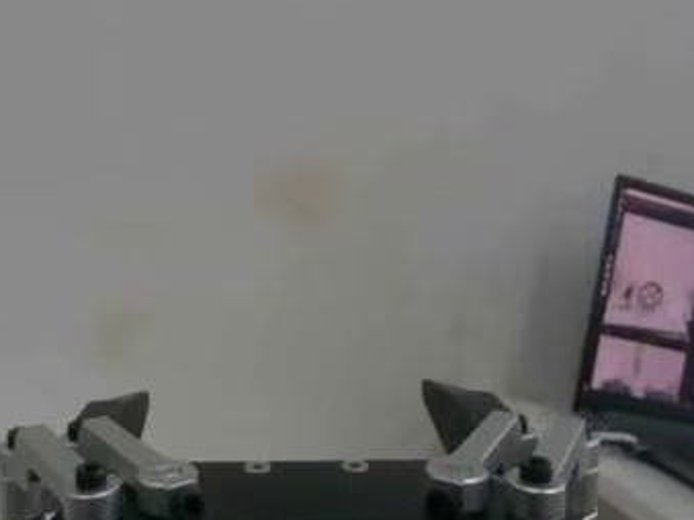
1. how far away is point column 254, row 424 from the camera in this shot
~74.3 cm
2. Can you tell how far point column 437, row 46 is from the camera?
~76.8 cm
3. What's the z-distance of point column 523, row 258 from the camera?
~82.2 cm
